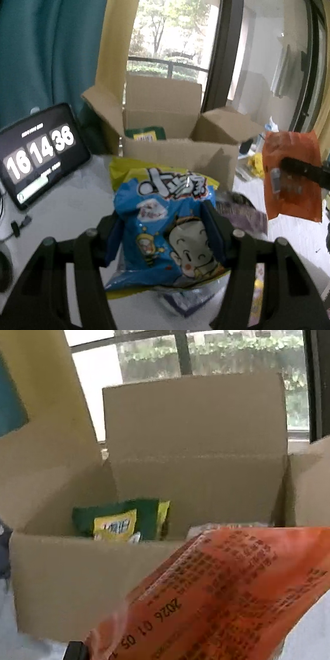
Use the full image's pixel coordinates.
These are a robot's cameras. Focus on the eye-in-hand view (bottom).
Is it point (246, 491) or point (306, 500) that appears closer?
point (306, 500)

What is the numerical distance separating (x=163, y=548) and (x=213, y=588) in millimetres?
199

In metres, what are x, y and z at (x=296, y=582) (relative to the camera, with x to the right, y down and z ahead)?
(0.031, 0.019, 0.078)

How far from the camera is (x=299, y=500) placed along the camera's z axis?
12.81 inches

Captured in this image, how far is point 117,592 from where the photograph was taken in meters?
0.30

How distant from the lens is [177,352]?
178.5cm

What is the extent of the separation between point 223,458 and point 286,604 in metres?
0.42

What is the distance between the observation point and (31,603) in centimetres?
33.2

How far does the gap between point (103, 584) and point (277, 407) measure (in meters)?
0.32

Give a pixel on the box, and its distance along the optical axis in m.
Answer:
[78, 572], 0.309 m

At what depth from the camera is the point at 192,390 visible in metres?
0.49

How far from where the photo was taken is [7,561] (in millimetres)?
488

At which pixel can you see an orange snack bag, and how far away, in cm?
(195,642), 7.8 cm

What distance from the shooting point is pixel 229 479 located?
1.627 feet

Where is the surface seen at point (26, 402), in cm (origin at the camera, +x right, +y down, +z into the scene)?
(-19.4, -13.9, 48.4)

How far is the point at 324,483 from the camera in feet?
1.06

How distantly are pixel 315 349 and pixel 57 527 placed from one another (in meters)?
0.40

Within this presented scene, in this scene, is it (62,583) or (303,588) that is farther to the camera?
(62,583)

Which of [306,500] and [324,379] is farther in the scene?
[324,379]
